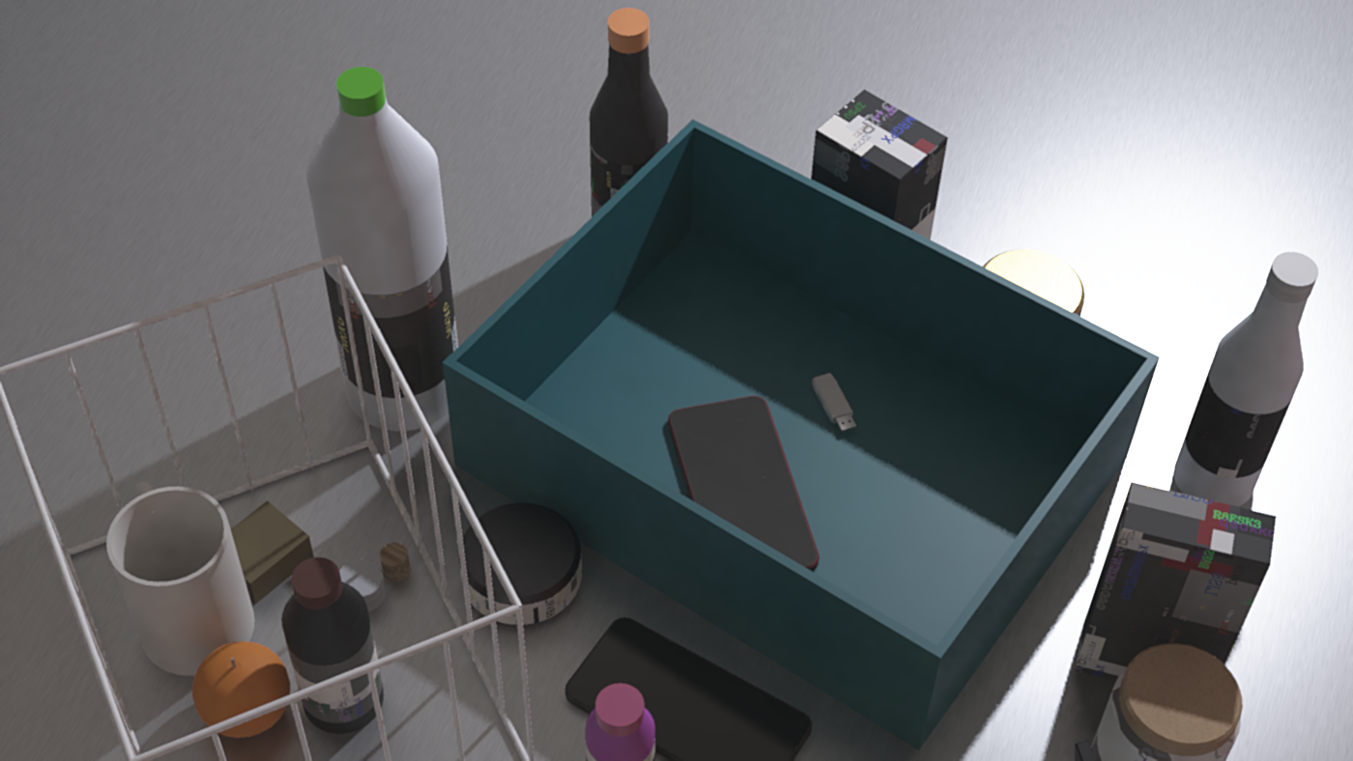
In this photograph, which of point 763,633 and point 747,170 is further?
point 747,170

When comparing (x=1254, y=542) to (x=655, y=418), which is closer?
(x=1254, y=542)

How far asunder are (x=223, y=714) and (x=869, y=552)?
46.1cm

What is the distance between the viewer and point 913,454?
4.836 feet

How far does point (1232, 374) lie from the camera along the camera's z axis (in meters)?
1.348

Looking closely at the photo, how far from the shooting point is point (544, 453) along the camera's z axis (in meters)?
1.368

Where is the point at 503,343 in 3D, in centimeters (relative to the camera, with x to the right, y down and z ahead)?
(-12.4, -2.7, 142.1)

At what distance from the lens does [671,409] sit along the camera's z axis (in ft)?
4.909

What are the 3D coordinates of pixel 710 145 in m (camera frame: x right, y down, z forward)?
(0.026, -0.181, 1.523)

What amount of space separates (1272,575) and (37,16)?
115.1 centimetres

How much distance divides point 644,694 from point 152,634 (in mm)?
330

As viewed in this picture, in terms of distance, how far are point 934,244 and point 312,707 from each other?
0.550 metres

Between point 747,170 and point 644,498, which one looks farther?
point 747,170

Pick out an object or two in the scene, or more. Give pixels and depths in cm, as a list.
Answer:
- phone [743,473]: 145.0 cm

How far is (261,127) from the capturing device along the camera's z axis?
168.2 cm

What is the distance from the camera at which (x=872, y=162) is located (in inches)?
58.51

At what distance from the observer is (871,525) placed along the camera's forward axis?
1.433m

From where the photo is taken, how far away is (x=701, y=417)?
1.482 meters
